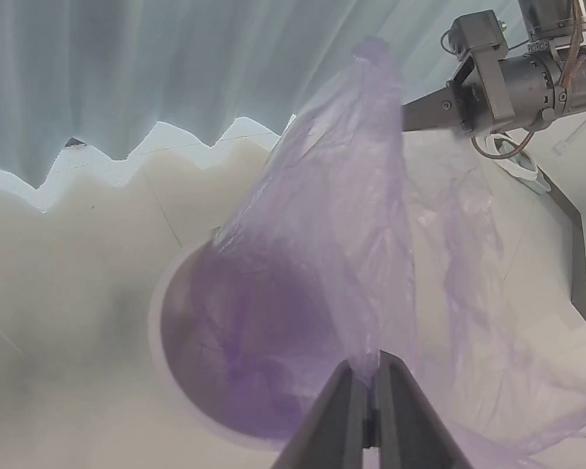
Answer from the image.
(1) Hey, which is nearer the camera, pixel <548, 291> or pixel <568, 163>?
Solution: pixel <548, 291>
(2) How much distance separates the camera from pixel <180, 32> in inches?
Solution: 19.1
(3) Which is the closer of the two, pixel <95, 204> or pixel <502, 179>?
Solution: pixel <95, 204>
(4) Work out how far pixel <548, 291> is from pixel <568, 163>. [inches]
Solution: 45.9
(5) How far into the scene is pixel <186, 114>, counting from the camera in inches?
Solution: 24.8
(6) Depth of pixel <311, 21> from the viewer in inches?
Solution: 22.2
